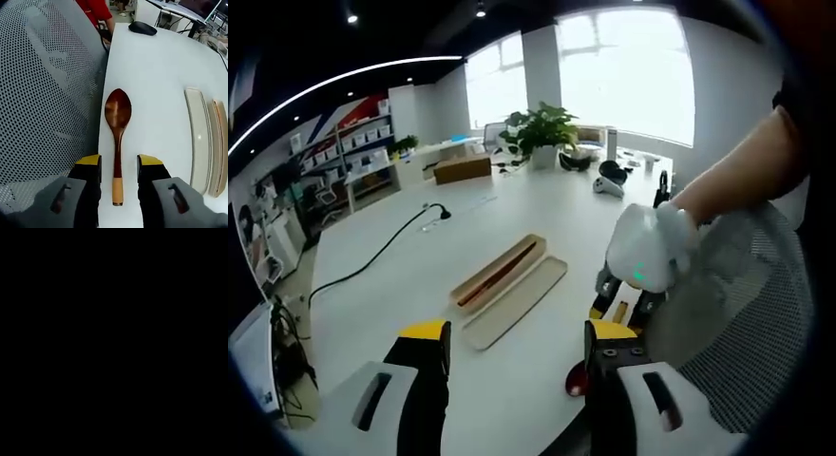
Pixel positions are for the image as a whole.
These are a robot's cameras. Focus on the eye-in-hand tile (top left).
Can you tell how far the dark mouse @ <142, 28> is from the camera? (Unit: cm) 23.2 cm
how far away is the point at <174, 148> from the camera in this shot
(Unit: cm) 13.6 cm
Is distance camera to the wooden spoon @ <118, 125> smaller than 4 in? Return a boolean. false
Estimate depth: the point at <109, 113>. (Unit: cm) 14.9 cm
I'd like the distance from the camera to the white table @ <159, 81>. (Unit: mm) 179 mm
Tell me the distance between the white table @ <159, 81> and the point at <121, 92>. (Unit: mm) 88 mm
